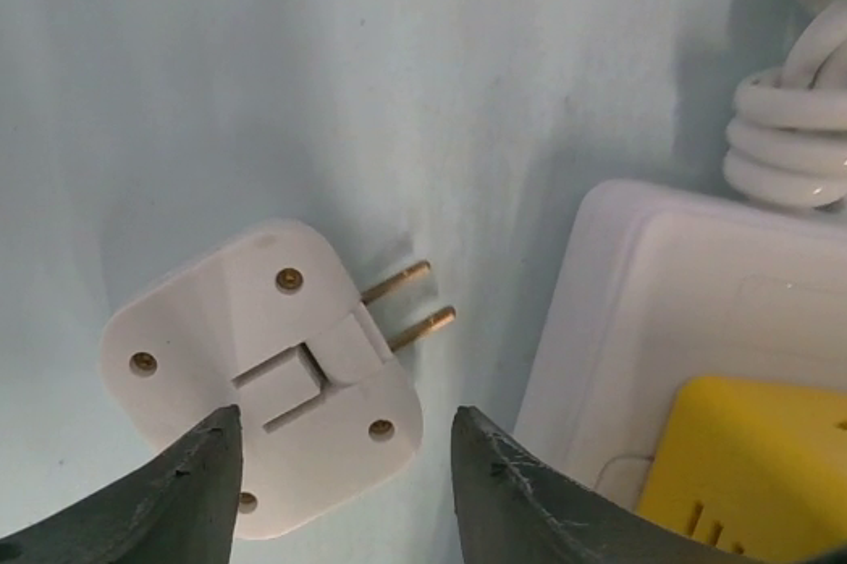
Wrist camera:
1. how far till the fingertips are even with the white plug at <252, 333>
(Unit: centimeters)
1.0 cm
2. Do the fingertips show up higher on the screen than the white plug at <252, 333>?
No
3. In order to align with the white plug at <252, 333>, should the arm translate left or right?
Left
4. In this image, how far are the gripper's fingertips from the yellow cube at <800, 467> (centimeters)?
8.3 cm
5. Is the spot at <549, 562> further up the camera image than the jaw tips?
No
